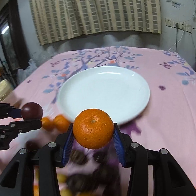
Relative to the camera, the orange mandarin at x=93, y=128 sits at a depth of 9.5 centimetres.
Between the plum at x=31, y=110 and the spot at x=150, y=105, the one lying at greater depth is the spot at x=150, y=105.
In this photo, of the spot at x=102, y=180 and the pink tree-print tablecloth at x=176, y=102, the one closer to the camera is the spot at x=102, y=180.
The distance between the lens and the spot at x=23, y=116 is 13.2 centimetres.
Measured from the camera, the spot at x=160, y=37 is 77.0 centimetres away.
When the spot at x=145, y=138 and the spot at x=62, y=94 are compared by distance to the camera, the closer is the spot at x=145, y=138.
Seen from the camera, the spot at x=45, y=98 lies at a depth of 33.3 centimetres.
